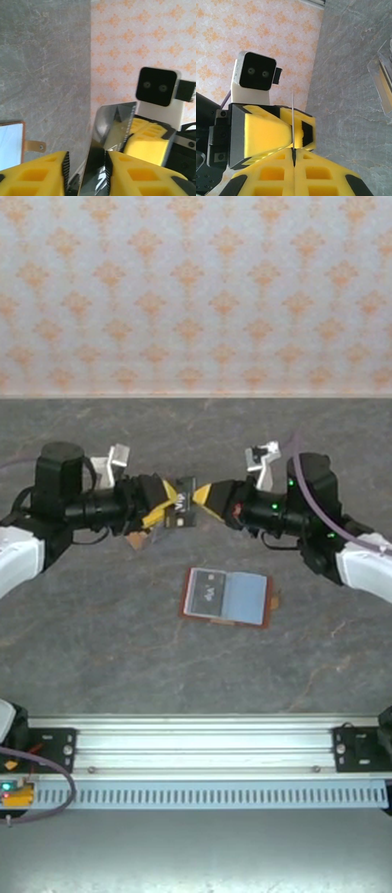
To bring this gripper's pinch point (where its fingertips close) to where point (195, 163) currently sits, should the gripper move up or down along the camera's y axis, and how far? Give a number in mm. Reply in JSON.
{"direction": "down", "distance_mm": 30}

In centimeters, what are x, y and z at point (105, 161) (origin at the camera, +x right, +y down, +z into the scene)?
(0.4, 3.7, 9.3)

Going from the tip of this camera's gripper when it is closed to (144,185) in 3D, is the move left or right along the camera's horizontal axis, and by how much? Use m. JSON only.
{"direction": "right", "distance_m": 0.023}

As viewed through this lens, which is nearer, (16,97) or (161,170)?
(161,170)

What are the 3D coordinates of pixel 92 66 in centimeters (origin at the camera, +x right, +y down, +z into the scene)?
(-2.9, -14.9, 76.7)

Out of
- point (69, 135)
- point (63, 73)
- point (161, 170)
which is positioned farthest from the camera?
point (69, 135)

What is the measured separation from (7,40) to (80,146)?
475 millimetres

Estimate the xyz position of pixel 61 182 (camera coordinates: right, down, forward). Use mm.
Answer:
(-17, 39, 72)

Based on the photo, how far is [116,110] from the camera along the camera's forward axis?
89 mm

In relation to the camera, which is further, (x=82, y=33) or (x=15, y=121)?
(x=82, y=33)

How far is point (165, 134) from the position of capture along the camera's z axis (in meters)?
0.143

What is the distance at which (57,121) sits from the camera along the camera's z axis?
451 millimetres

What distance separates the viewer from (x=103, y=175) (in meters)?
0.099

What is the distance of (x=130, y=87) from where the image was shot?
735 millimetres

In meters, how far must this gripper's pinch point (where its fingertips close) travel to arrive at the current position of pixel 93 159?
0.010

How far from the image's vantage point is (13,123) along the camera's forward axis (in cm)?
28.5

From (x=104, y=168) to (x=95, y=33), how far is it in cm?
74.2

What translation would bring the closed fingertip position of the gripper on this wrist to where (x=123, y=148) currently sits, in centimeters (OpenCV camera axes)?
(2.5, 0.2, 2.5)

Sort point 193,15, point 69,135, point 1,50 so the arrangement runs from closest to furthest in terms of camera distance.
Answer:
point 1,50 → point 69,135 → point 193,15

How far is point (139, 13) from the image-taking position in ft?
2.280

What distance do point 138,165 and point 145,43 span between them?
0.705m

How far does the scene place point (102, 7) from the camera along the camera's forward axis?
734 millimetres

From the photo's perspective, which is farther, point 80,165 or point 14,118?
point 80,165

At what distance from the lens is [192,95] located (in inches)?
6.96

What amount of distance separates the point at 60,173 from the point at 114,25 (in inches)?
29.76

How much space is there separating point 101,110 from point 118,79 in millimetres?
679

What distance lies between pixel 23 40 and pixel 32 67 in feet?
0.185
